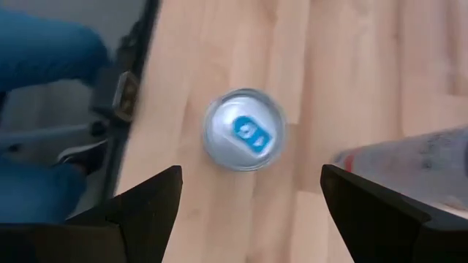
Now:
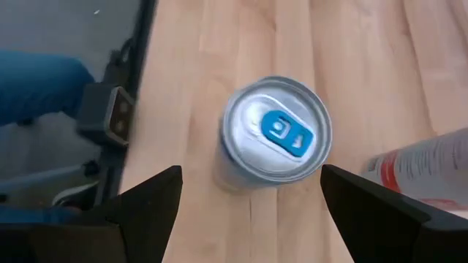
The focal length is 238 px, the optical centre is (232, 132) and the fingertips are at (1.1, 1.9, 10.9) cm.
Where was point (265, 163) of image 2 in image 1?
[232, 156]
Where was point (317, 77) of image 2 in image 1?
[306, 72]
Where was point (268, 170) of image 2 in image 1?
[233, 161]
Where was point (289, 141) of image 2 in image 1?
[252, 140]
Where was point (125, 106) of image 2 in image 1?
[131, 87]
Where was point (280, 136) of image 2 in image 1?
[246, 136]
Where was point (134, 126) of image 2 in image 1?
[139, 103]
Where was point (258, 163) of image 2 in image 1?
[227, 156]
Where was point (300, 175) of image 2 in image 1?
[258, 166]
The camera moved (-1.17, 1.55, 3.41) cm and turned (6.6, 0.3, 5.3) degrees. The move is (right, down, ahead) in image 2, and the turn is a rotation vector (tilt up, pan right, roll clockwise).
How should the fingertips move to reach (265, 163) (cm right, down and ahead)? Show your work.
In image 1: (232, 156)
Lens distortion: small
Without the rotation = (232, 156) rotated by (-6.6, -0.3, -5.3) degrees = (234, 184)
Disparity in x = 234 - 265 = -31 px
Pixels from centre = 234 - 232 = 2 px
Depth = (focal length * move right - pixels from centre * move ahead) / disparity = (238 * (-1.17) - 2 * 3.41) / (-31) = (-278.46 - 6.82) / (-31) = -285.28 / (-31) = 9.2 cm
Right of the camera = (x - centre x) * depth / focal length = (265 - 232) * 9.2 / 238 = 1.3 cm
Down from the camera = (y - centre y) * depth / focal length = (163 - 132) * 9.2 / 238 = 1.2 cm
Offset = (right, down, depth) - fingertips = (1.3, 1.2, 9.2) - (1.1, 1.9, 10.9) = (0.2, -0.7, -1.7) cm
Is that point where the fingertips would close? maybe
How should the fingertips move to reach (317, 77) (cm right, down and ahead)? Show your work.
In image 1: (306, 72)
Lens distortion: small
Without the rotation = (306, 72) rotated by (-6.6, -0.3, -5.3) degrees = (298, 94)
Disparity in x = 298 - 317 = -19 px
Pixels from centre = 298 - 232 = 66 px
Depth = (focal length * move right - pixels from centre * move ahead) / disparity = (238 * (-1.17) - 66 * 3.41) / (-19) = (-278.46 - 225.06) / (-19) = -503.52 / (-19) = 26.5 cm
Right of the camera ≈ 9.6 cm
Down from the camera ≈ -6.2 cm
Offset = (right, down, depth) - fingertips = (9.6, -6.2, 26.5) - (1.1, 1.9, 10.9) = (8.5, -8.1, 15.6) cm
Is that point where the fingertips would close? no
